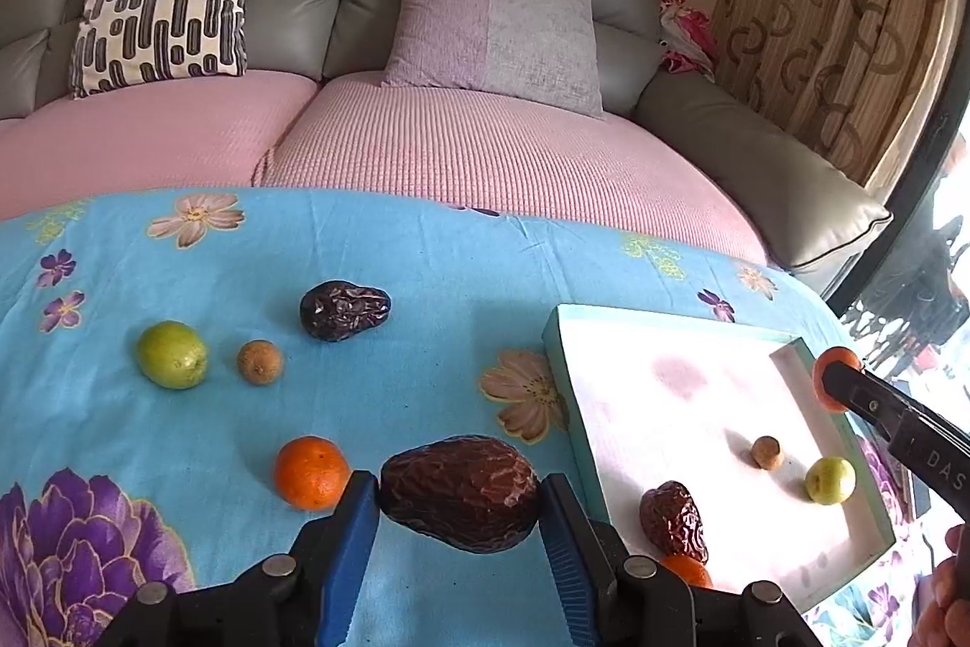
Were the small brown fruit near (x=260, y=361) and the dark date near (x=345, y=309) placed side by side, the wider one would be the dark date.
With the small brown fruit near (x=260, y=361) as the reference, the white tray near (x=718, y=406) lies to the right in the picture.
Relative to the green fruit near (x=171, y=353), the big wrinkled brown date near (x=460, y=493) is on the right in the image.
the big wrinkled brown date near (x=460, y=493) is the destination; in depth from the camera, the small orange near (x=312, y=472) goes closer
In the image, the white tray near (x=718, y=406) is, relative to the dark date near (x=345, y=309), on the right.
